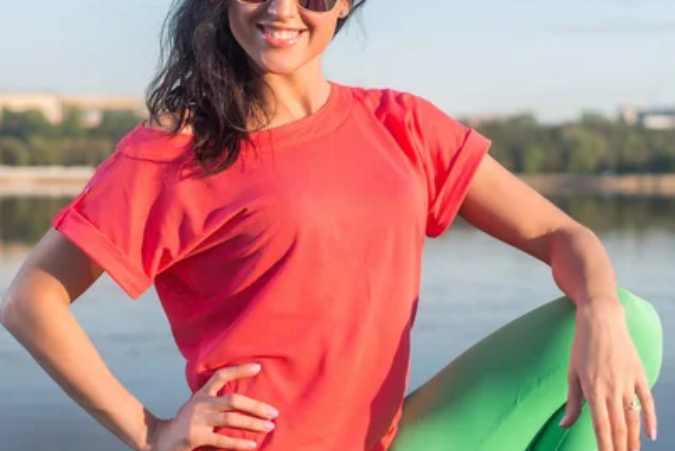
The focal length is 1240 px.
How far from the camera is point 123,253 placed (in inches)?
55.0

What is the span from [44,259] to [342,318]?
1.18 feet

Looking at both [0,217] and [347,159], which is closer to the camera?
[347,159]

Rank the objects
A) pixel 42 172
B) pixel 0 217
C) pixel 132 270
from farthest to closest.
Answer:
pixel 42 172 → pixel 0 217 → pixel 132 270

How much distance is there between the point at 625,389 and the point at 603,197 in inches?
1403

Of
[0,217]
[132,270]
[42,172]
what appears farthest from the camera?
[42,172]

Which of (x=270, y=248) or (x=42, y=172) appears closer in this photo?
(x=270, y=248)

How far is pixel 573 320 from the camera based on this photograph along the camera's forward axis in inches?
59.5

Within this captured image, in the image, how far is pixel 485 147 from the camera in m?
1.59

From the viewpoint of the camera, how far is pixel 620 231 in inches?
726

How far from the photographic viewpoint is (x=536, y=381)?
152 cm

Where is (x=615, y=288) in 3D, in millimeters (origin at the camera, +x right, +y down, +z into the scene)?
(330, 75, 1487)

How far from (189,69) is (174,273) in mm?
246

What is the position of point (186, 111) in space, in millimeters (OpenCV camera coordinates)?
(-179, -134, 1454)

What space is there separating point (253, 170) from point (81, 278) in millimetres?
244

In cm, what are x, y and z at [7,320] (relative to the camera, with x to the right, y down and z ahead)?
(-40, 12, 150)

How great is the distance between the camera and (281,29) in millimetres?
1476

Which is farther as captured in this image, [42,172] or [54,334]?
[42,172]

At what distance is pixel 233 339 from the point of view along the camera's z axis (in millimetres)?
1446

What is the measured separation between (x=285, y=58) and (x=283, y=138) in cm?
10

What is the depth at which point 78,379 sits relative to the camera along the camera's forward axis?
4.92ft

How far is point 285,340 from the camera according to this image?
1.44m

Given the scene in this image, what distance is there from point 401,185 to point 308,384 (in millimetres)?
260
